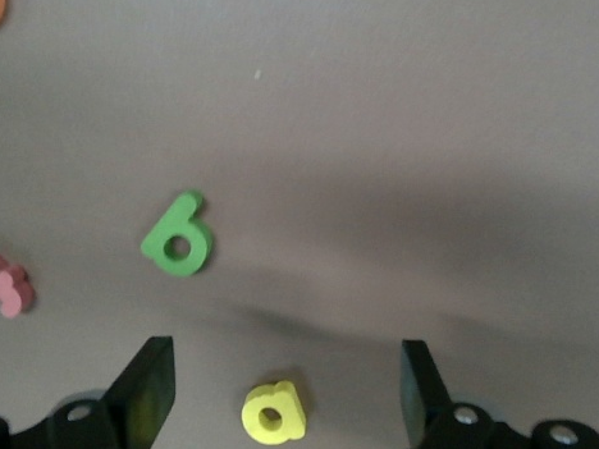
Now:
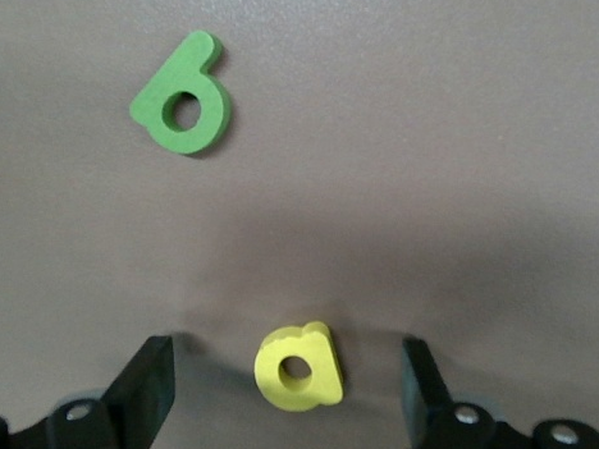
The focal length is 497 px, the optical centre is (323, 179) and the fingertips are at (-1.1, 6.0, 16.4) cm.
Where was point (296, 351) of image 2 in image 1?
[270, 404]
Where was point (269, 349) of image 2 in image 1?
[251, 404]
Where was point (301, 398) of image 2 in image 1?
[275, 435]
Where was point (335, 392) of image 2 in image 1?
[300, 430]
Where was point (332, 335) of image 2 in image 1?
[297, 389]
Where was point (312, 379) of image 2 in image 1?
[283, 422]
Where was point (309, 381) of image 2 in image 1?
[280, 424]
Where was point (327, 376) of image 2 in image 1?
[293, 420]
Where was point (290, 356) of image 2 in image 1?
[266, 408]
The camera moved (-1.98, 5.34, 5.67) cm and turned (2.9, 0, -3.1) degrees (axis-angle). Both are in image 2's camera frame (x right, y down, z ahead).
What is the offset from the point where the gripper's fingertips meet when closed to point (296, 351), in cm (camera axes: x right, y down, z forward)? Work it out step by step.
Same point in image 1: (270, 404)
Lens distortion: small
Without the rotation = (270, 404) rotated by (-2.9, 0, 3.1) degrees = (256, 432)
Parallax in y = 432 - 351 = 81 px
Pixels from centre = 432 - 179 = 253 px
Depth = (focal length × move down - pixels from centre × move ahead) / parallax = (497 × 5.34 - 253 × 5.67) / 81 = (2653.98 - 1434.51) / 81 = 1219.47 / 81 = 15.1 cm
Right of the camera = (x - centre x) × depth / focal length = (296 - 323) × 15.1 / 497 = -0.8 cm
Down from the camera = (y - centre y) × depth / focal length = (351 - 179) × 15.1 / 497 = 5.2 cm
Offset = (right, down, depth) - fingertips = (-0.8, 5.2, 15.1) - (-1.1, 6.0, 16.4) = (0.3, -0.8, -1.3) cm
If I closed now, would that point be between the fingertips? yes
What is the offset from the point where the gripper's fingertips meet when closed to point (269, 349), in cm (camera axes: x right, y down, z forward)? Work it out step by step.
Same point in image 1: (251, 404)
Lens distortion: small
Without the rotation = (251, 404) rotated by (-2.9, 0, 3.1) degrees = (236, 431)
Parallax in y = 431 - 349 = 82 px
Pixels from centre = 431 - 179 = 252 px
Depth = (focal length × move down - pixels from centre × move ahead) / parallax = (497 × 5.34 - 252 × 5.67) / 82 = (2653.98 - 1428.84) / 82 = 1225.14 / 82 = 14.9 cm
Right of the camera = (x - centre x) × depth / focal length = (269 - 323) × 14.9 / 497 = -1.6 cm
Down from the camera = (y - centre y) × depth / focal length = (349 - 179) × 14.9 / 497 = 5.1 cm
Offset = (right, down, depth) - fingertips = (-1.6, 5.1, 14.9) - (-1.1, 6.0, 16.4) = (-0.5, -0.9, -1.5) cm
If I closed now, would that point be between the fingertips? maybe
